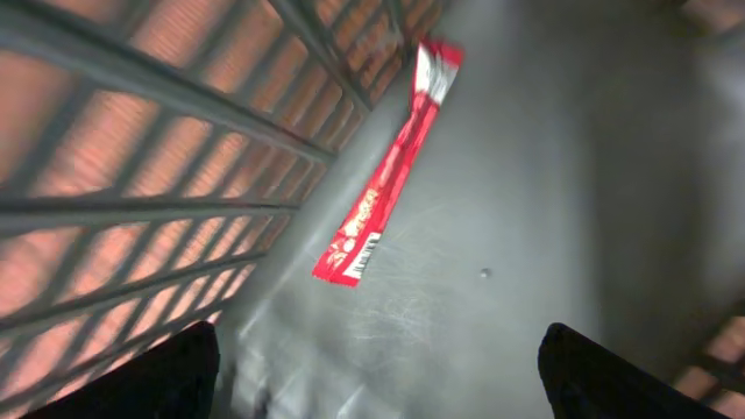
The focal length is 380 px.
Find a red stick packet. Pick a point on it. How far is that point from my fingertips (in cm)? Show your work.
Where the fingertips would meet: pixel (372, 344), depth ≈ 9.5 cm
Red stick packet: pixel (383, 176), depth ≈ 22.6 cm
Ahead = object depth − fingertip depth = 22.6 − 9.5 = 13.1 cm
Right of the fingertips ≈ 0.6 cm
Down from the fingertips ≈ -5.4 cm
Straight-line distance = √(ahead² + right² + down²) = √(13.1² + 0.6² + (-5.4)²) = 14.2 cm
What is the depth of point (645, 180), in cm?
22.0
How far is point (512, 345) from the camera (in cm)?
23.1
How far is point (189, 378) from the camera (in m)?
0.09
